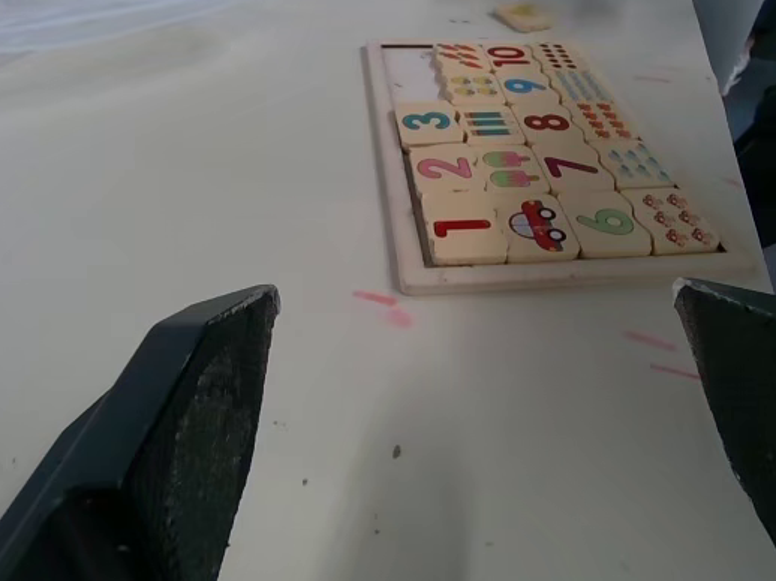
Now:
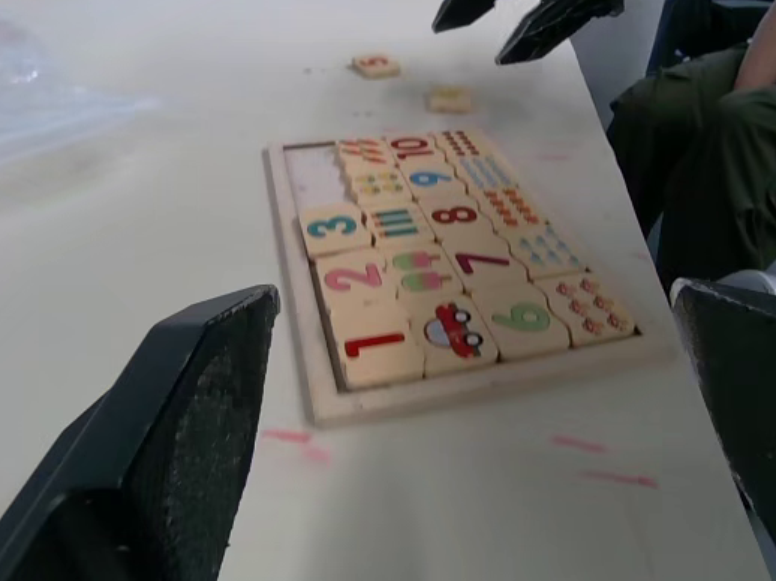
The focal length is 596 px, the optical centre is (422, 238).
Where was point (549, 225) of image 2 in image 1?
[640, 141]
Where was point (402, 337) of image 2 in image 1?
[488, 224]
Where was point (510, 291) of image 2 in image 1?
[596, 196]
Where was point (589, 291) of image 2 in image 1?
[676, 205]
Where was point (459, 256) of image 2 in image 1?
[548, 160]
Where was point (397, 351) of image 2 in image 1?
[483, 236]
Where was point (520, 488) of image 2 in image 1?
[589, 369]
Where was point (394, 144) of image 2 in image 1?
[491, 51]
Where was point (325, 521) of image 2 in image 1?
[407, 370]
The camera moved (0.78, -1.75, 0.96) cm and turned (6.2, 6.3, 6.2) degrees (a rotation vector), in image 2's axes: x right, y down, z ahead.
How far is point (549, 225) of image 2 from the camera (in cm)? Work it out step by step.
In image 1: (640, 141)
Lens distortion: small
Corrected for the turn = (640, 141) rotated by (-6.2, -6.3, -6.2) degrees = (558, 190)
Shift in y = 190 − 225 = -35 px
Pixels from centre = 190 − 238 = -48 px
Depth = (focal length × move down − pixels from centre × move ahead) ÷ shift = (596 × (-1.75) − (-48) × 0.96) ÷ (-35) = (-1043 − (-46.08)) ÷ (-35) = -996.92 ÷ (-35) = 28.5 cm
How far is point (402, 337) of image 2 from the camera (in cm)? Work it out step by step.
In image 1: (488, 224)
Lens distortion: small
Corrected for the turn = (488, 224) rotated by (-6.2, -6.3, -6.2) degrees = (424, 285)
Shift in y = 285 − 337 = -52 px
Pixels from centre = 285 − 238 = 47 px
Depth = (focal length × move down − pixels from centre × move ahead) ÷ shift = (596 × (-1.75) − 47 × 0.96) ÷ (-52) = (-1043 − 45.12) ÷ (-52) = -1088.12 ÷ (-52) = 20.9 cm
